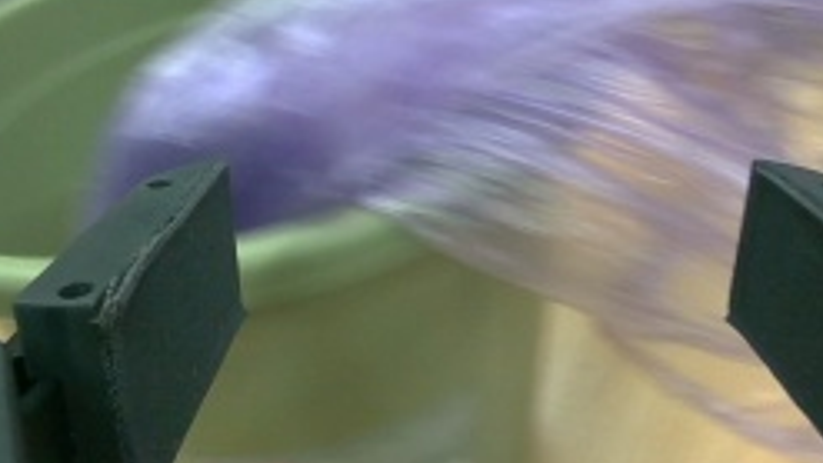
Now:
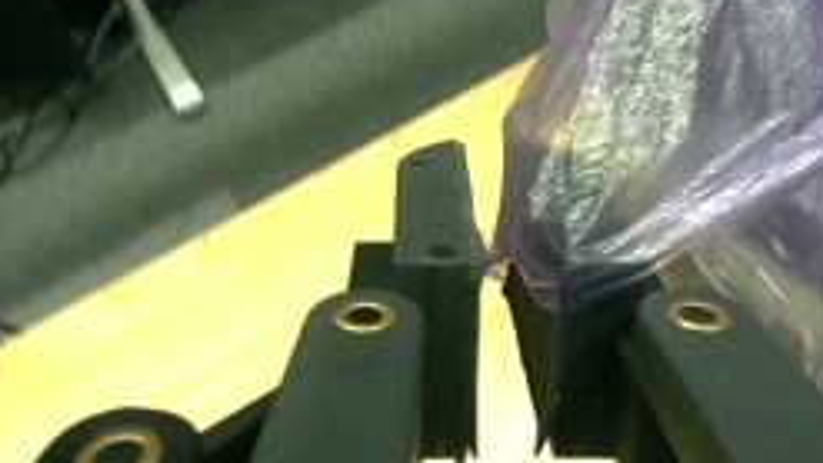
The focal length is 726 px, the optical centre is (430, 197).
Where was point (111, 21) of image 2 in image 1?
out of view
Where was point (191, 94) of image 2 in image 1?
out of view
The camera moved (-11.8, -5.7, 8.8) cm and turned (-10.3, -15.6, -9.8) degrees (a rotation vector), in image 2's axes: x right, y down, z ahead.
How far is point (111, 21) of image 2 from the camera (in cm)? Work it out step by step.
Same point in image 1: out of view, so can't triangulate
Depth: about 185.4 cm
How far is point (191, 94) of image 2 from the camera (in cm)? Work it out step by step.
Same point in image 1: out of view, so can't triangulate
Depth: about 163.2 cm
